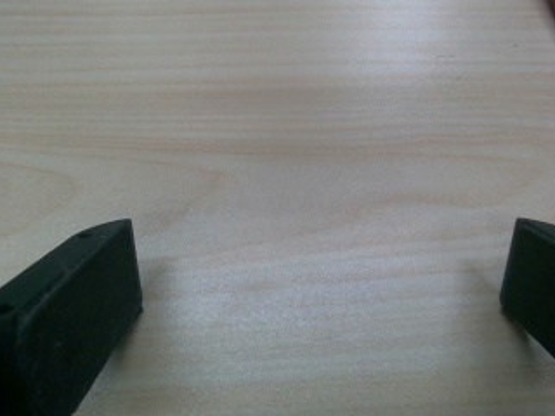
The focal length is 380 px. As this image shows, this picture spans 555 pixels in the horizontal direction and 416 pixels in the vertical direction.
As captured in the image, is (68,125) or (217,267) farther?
(68,125)

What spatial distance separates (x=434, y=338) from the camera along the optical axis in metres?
0.092

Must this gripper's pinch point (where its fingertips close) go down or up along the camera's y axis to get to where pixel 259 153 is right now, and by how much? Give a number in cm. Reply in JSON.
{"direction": "up", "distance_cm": 2.5}

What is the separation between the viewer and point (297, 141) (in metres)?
0.120

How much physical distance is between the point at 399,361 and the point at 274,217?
0.049 m

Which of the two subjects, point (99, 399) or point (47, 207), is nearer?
point (99, 399)

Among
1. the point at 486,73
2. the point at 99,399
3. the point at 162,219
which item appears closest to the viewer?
the point at 99,399

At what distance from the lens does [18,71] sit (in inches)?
5.35

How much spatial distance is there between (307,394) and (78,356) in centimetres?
5.0

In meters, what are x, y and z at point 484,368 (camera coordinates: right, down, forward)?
(0.050, 0.038, 0.089)

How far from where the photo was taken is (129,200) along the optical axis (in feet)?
0.365

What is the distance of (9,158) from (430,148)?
5.23 inches

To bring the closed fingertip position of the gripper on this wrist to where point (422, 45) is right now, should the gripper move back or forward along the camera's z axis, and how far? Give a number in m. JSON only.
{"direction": "forward", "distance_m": 0.026}

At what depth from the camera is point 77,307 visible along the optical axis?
66mm

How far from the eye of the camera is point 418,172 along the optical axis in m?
0.114

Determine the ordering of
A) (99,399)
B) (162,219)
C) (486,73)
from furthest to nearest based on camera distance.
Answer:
(486,73) → (162,219) → (99,399)

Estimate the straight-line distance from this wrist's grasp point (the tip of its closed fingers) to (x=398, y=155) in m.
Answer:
0.036

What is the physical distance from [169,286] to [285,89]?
0.076 meters

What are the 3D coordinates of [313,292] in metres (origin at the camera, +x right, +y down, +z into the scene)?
(0.009, 0.022, 0.098)

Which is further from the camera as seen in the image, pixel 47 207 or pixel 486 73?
pixel 486 73

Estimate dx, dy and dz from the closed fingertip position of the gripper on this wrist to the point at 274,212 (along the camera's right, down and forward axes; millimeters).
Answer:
(-12, -6, -5)

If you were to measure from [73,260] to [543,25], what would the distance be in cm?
17.9

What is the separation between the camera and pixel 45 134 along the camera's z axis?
123 millimetres

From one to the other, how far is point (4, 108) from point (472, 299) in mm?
158

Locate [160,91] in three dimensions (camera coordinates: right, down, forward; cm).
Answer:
(-4.1, -4.1, 13.1)

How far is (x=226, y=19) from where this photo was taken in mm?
148

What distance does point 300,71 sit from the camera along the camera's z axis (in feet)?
0.440
